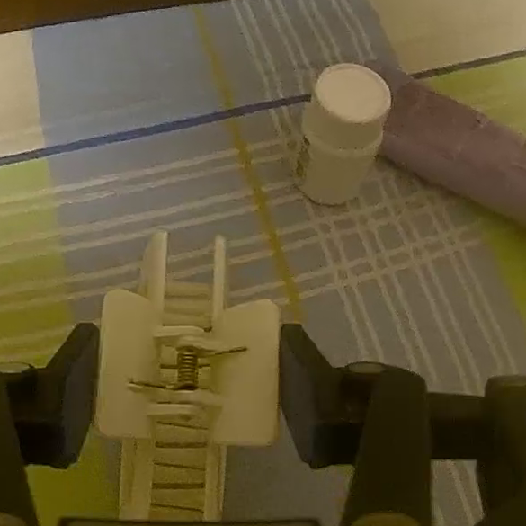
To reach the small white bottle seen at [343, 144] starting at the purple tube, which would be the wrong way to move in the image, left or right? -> Right
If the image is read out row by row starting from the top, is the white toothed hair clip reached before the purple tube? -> No
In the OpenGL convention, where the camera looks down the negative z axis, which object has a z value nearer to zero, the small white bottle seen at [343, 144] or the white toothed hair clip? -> The white toothed hair clip
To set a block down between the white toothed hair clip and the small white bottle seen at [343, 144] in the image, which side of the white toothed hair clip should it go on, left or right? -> Right
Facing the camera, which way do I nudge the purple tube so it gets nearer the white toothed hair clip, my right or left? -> Right
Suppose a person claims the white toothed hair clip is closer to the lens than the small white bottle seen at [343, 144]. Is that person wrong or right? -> Right
